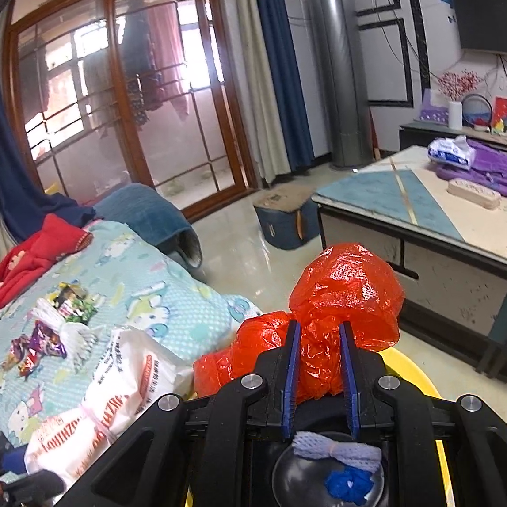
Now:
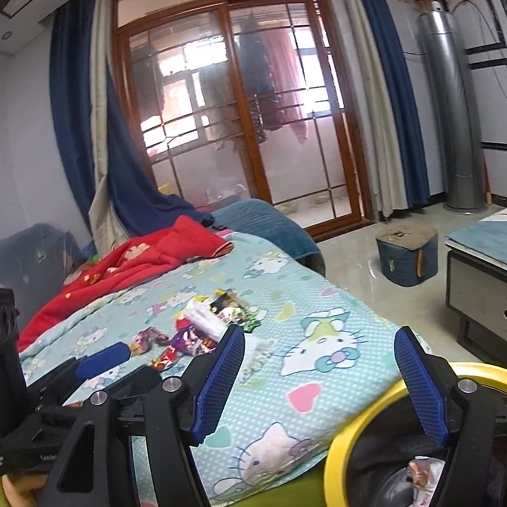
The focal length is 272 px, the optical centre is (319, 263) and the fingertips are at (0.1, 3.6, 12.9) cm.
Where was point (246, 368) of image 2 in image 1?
[75, 358]
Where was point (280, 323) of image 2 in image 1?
[112, 307]
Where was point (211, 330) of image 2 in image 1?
[53, 325]
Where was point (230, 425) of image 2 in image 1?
[62, 418]
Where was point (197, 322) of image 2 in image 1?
[42, 320]
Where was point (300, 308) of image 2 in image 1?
[128, 288]
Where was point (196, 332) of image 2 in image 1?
[44, 330]
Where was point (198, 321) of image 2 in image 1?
[42, 318]
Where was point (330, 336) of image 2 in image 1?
[145, 313]
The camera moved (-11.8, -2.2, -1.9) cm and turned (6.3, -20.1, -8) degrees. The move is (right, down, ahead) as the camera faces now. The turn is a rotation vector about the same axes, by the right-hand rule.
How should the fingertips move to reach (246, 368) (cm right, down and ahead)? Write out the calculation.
Match in image 1: (75, 358)
Lens distortion: too large to triangulate
Estimated depth ≈ 29.7 cm
Right of the camera ≈ -8.6 cm
Down from the camera ≈ 12.5 cm
From the fingertips = (right, down, depth) - fingertips = (-8.6, 12.5, 29.7) - (0.1, 3.6, 12.9) = (-8.7, 8.9, 16.8) cm
Between the fingers? no
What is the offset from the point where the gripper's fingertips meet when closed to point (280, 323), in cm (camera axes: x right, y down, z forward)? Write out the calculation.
Match in image 1: (112, 307)
Lens distortion: too large to triangulate
Estimated depth ≈ 37.7 cm
Right of the camera ≈ -5.6 cm
Down from the camera ≈ 8.5 cm
From the fingertips = (right, down, depth) - fingertips = (-5.6, 8.5, 37.7) - (0.1, 3.6, 12.9) = (-5.7, 4.9, 24.8) cm
Between the fingers? no
